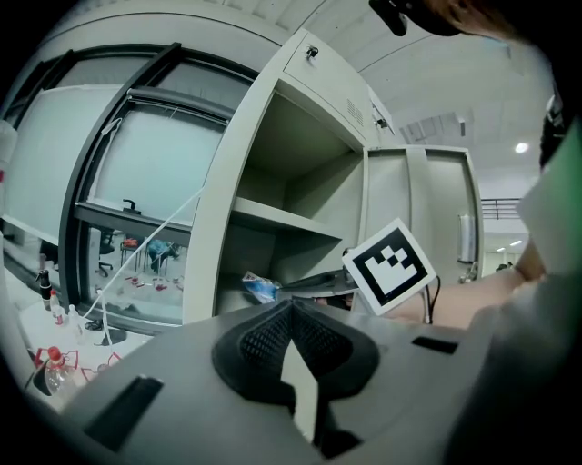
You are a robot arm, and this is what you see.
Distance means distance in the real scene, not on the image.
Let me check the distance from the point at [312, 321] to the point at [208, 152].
Around 101.2 centimetres.

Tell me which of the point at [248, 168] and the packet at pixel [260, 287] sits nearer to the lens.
The packet at pixel [260, 287].

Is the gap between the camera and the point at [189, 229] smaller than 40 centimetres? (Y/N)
N.

